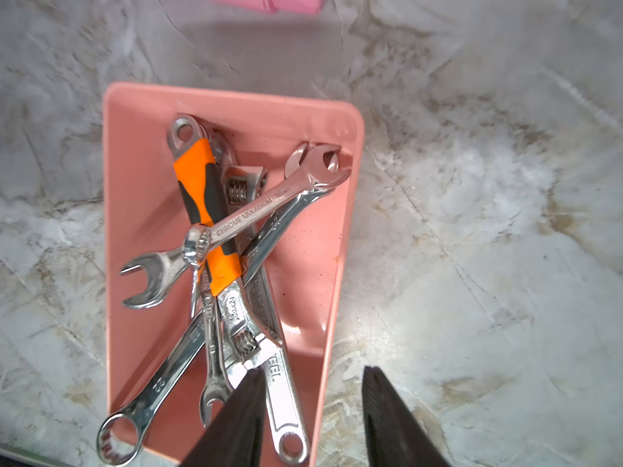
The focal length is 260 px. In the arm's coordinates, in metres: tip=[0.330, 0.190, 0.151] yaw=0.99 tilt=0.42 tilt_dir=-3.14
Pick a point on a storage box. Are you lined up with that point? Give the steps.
Storage box: at (150, 190)
Spot straight below the gripper: (354, 276)
Offset right in the image ≈ -0.146 m
Offset up in the image ≈ 0.067 m
Image right, in the arm's axes = (cos(yaw), sin(yaw)) = (cos(0.99), sin(0.99)) = (0.549, 0.836)
Image up, in the arm's axes = (-sin(yaw), cos(yaw)) = (-0.836, 0.549)
Move = offset right × image right + offset up × image up = -0.146 × (0.549, 0.836) + 0.067 × (-0.836, 0.549) = (-0.136, -0.085) m
New position = tip + move = (0.330, 0.190) + (-0.136, -0.085) = (0.194, 0.105) m
Distance to move = √((-0.136)² + (-0.085)²) = 0.160 m
Lined up (within 0.02 m)? 0.160 ≥ 0.02, so no
